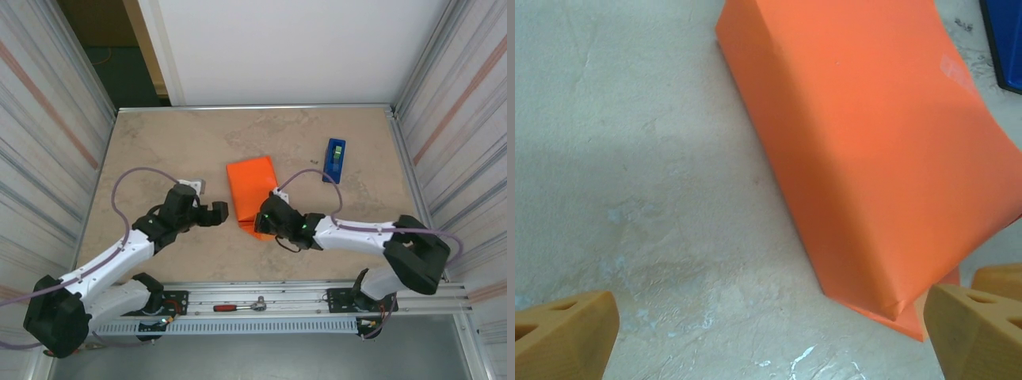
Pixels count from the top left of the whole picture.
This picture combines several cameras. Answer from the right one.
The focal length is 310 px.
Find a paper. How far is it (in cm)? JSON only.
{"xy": [879, 134], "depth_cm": 17.7}
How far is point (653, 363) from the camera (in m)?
0.171
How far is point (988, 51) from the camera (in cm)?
37.7
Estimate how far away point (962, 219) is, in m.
0.181
